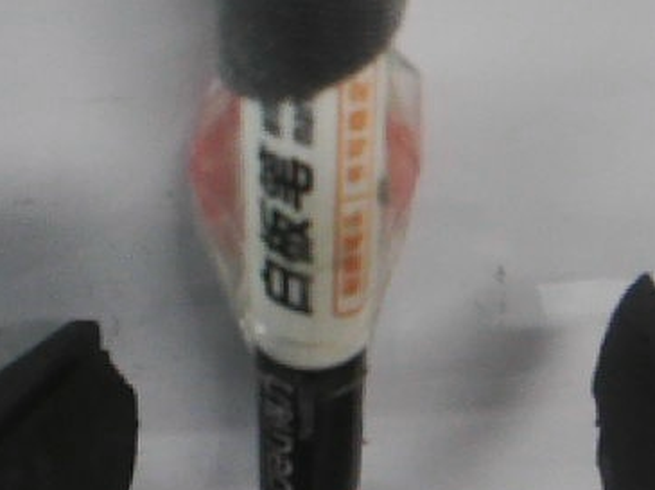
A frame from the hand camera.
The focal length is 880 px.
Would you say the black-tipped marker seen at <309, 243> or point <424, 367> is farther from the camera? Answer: point <424, 367>
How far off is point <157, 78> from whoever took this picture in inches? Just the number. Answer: 4.7
